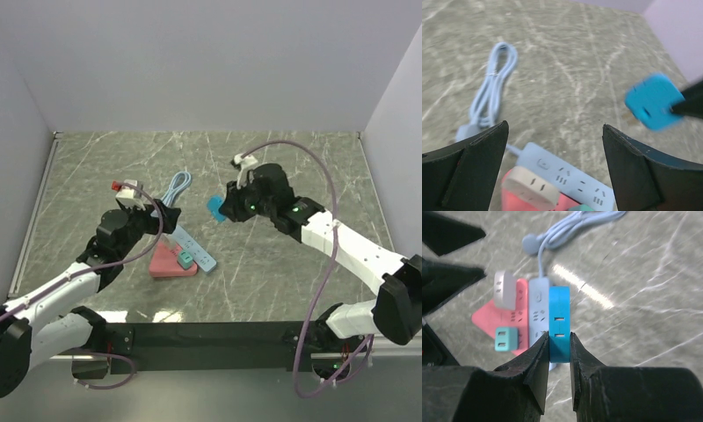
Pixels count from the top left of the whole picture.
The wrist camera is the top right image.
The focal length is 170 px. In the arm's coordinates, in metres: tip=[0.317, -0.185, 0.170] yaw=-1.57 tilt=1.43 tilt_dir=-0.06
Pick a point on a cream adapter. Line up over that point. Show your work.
Cream adapter: at (531, 188)
Where the gripper would land: (522, 160)
Offset right in the image ≈ 0.001 m
Offset up in the image ≈ -0.043 m
Image right, in the arm's axes = (cos(yaw), sin(yaw)) = (cos(-1.57), sin(-1.57)) = (0.001, -1.000)
Image up, in the arm's axes = (-sin(yaw), cos(yaw)) = (1.000, 0.001)
Move = offset right × image right + offset up × image up = 0.001 × (0.001, -1.000) + (-0.043) × (1.000, 0.001) = (-0.043, -0.001) m
Goal = tip + move = (0.317, -0.185) + (-0.043, -0.001) = (0.274, -0.186) m
Distance to move = √((-0.043)² + (-0.001)²) = 0.043 m
Already lined up (within 0.02 m)? 0.043 ≥ 0.02, so no
